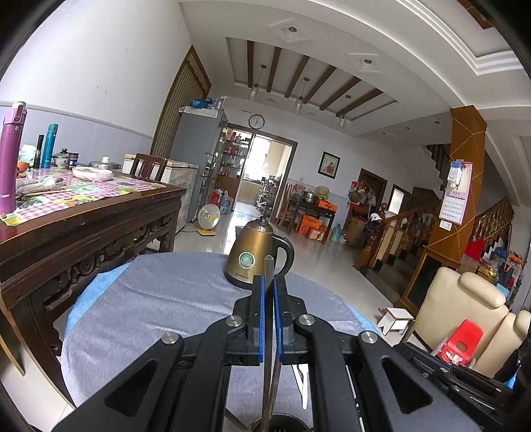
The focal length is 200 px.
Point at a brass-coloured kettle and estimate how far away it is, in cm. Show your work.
Position in the image: (257, 242)
Opposite edges: (231, 283), (279, 235)
Apparent span = sqrt((279 - 231)^2 + (283 - 235)^2) = 68 px
Physical span ≈ 22.2 cm
Depth = focal length * physical span / apparent span = 200 * 22.2 / 68 = 65.3 cm
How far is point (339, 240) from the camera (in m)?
4.870
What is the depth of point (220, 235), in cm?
291.9
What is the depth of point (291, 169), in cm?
472.2
